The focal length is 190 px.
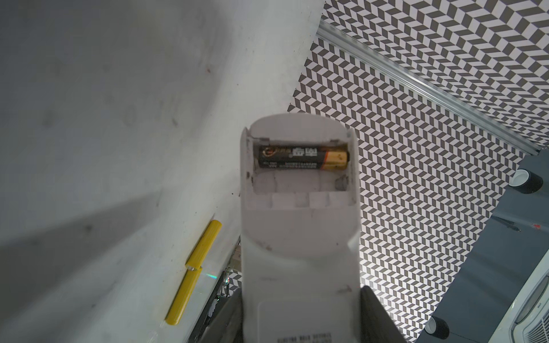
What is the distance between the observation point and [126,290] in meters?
0.079

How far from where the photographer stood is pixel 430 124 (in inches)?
27.32

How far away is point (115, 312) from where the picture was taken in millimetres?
77

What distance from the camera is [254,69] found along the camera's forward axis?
0.131 metres

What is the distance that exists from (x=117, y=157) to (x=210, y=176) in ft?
0.256

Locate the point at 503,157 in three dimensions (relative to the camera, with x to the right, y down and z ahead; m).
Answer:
(0.785, -0.107, 0.721)

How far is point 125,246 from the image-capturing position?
0.068 m

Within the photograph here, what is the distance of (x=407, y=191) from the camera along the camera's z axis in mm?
739

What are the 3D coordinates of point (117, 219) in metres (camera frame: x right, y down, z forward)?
(-0.054, 0.010, 0.059)

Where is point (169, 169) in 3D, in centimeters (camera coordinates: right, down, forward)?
(-4.9, -0.6, 7.6)

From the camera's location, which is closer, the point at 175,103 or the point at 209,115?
the point at 175,103

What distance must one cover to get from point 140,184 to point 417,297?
1057mm

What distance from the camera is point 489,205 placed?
0.762 meters

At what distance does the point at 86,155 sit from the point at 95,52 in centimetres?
2.0

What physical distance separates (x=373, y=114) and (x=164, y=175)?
734mm

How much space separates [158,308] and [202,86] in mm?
134

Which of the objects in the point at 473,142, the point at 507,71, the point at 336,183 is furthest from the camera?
the point at 473,142

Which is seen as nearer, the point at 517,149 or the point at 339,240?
the point at 339,240

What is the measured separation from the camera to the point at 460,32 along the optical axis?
0.434 m

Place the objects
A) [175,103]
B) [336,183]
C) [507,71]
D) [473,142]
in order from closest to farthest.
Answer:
[175,103], [336,183], [507,71], [473,142]

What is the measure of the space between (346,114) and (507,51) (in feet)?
1.255

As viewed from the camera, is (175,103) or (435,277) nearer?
(175,103)

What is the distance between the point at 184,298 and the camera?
0.533 ft
